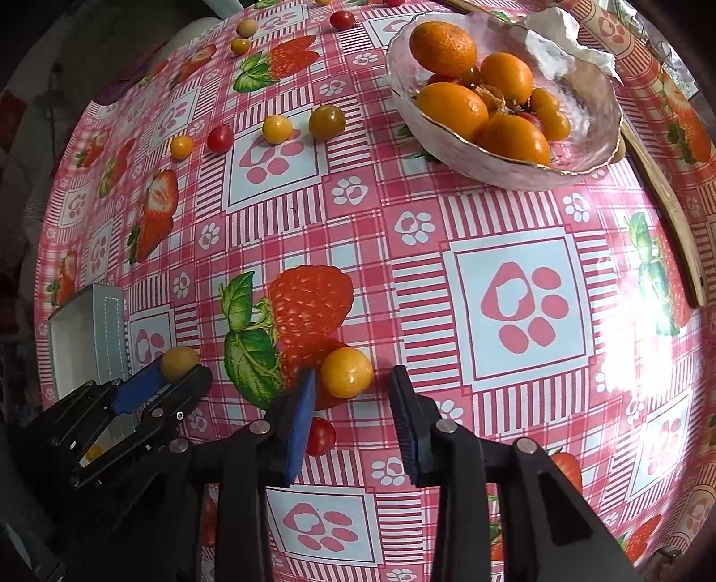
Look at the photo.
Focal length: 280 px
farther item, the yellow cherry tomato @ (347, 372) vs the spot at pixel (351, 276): spot at pixel (351, 276)
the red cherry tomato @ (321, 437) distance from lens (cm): 11.9
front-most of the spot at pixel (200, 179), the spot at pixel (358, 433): spot at pixel (358, 433)
